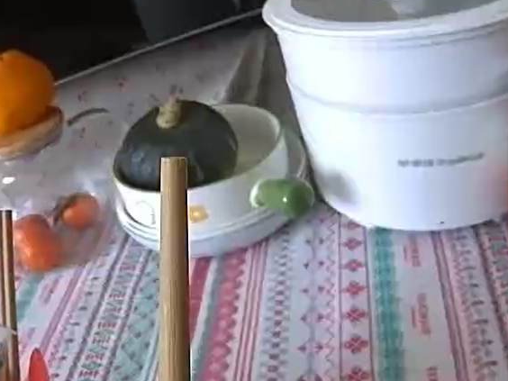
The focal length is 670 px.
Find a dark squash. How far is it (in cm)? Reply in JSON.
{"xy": [193, 131], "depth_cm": 54.8}
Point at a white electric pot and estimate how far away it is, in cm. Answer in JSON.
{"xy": [397, 67], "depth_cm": 42.4}
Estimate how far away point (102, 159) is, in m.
0.63
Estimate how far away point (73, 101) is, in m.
0.72
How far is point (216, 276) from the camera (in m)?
0.55
